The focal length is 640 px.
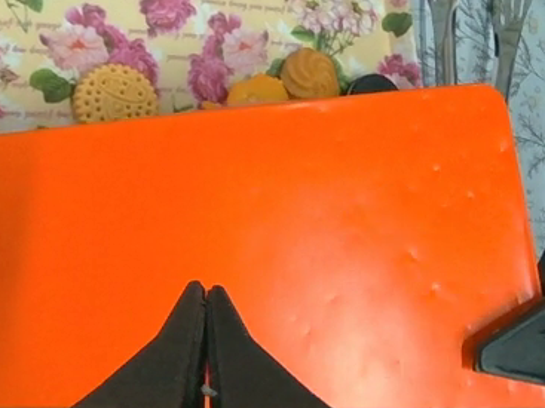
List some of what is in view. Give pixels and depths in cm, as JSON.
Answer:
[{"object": "floral tray", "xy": [180, 5], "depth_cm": 39.5}]

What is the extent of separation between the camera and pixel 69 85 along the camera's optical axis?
1.164 ft

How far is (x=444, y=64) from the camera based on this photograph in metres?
0.50

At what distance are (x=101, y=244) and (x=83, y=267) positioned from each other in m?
0.01

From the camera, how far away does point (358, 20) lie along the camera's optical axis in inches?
18.23

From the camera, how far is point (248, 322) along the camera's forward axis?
0.911ft

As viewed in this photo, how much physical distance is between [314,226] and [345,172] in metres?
0.03

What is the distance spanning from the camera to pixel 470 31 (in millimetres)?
520

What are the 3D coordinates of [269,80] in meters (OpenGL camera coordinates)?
(-0.003, 0.078, -0.408)

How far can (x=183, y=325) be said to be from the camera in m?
0.12

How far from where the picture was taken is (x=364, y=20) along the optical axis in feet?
1.53

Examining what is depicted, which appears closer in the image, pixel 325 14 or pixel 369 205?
pixel 369 205

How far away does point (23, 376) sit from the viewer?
24.6 cm

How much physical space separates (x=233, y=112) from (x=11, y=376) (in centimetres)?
14.7

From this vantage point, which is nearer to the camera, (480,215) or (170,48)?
(480,215)

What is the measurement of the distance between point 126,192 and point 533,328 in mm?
197

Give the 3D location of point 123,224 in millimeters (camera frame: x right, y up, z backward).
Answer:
(-63, -9, -266)

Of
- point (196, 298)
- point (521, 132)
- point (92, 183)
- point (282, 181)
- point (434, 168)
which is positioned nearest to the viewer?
point (196, 298)
